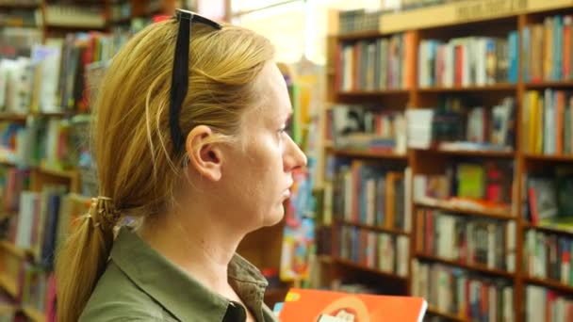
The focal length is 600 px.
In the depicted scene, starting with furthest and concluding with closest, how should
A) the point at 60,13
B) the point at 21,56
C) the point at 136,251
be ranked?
the point at 60,13 → the point at 21,56 → the point at 136,251

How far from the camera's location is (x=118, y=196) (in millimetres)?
848

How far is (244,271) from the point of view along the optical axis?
1034 millimetres

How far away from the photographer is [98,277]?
87 centimetres

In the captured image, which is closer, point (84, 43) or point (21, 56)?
point (84, 43)

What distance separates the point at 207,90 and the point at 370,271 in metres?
4.08

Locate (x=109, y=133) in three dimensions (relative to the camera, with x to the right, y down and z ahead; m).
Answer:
(-0.24, -0.04, 0.83)

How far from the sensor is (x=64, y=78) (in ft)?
10.9

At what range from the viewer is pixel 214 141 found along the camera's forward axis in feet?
2.64

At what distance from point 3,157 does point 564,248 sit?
363cm

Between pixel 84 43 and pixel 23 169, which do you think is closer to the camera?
pixel 84 43

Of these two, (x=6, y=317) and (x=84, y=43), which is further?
(x=6, y=317)

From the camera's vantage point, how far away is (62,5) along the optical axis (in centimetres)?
711

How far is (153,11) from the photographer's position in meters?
6.31

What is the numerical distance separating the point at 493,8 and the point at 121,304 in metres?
3.25

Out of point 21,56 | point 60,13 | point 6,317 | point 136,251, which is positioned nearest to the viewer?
point 136,251

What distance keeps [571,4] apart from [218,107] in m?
2.83

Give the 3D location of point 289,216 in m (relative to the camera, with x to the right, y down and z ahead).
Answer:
(0.01, 0.21, 2.28)

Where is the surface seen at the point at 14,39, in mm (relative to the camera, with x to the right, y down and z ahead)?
(-3092, -1388, 6863)

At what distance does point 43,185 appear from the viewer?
381cm

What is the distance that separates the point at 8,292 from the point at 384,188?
2828mm

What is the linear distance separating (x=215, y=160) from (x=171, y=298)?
0.19 metres

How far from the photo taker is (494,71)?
353cm
